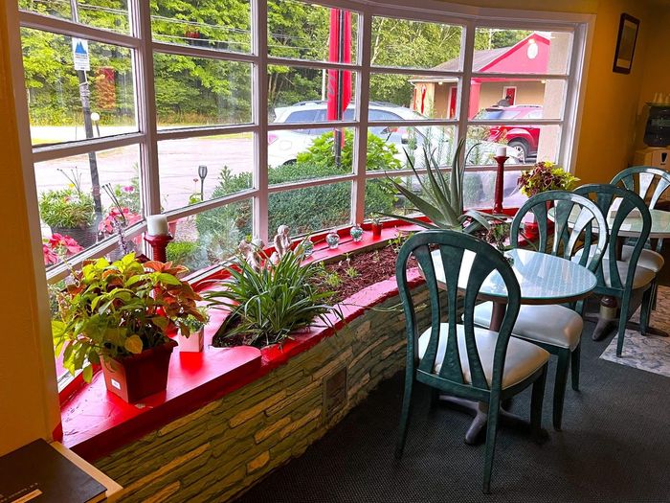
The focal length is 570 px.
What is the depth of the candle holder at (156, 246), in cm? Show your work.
Endpoints: (144, 238), (173, 238)
True size ≈ 9.6 cm
Size in the image = 173 - 144 = 29 px
Distance = focal length * true size / size in the image = 570 * 9.6 / 29 = 188.7 cm
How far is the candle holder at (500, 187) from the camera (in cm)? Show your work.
Endpoints: (501, 154), (498, 214)
True size ≈ 40.5 cm
Size in the image = sqrt((501 - 498)^2 + (214 - 154)^2) = 60 px
Distance = focal length * true size / size in the image = 570 * 40.5 / 60 = 384.8 cm
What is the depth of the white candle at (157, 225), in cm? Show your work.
Endpoints: (146, 225), (168, 225)
True size ≈ 7.3 cm
Size in the image = 168 - 146 = 22 px
Distance = focal length * true size / size in the image = 570 * 7.3 / 22 = 189.1 cm
